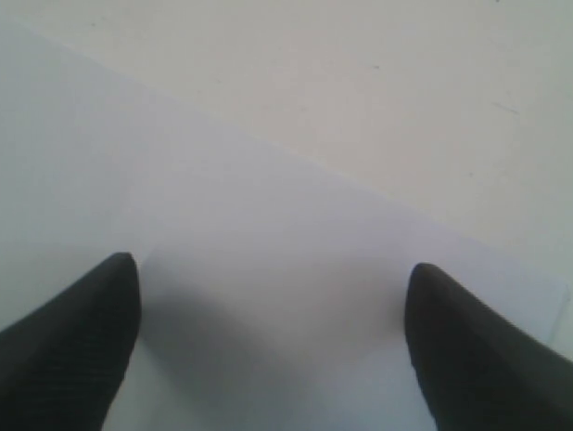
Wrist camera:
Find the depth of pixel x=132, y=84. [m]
0.141 m.
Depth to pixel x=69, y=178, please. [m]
0.136 m.
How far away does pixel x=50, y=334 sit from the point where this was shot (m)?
0.080 m.
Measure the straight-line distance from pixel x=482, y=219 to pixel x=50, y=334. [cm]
12.0 cm.
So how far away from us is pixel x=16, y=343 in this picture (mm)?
77 mm.
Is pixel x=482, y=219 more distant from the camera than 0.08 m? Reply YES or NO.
YES.
